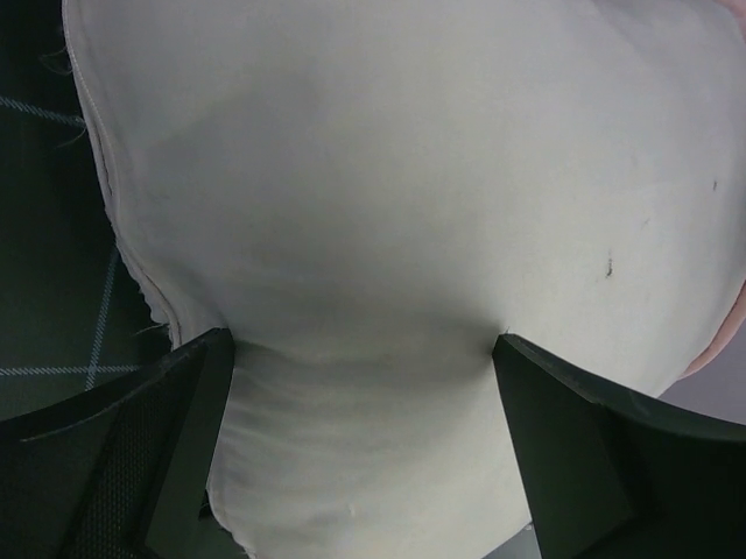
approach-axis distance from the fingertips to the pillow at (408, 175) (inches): 1.3
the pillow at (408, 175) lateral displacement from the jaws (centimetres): 1.4 to the right
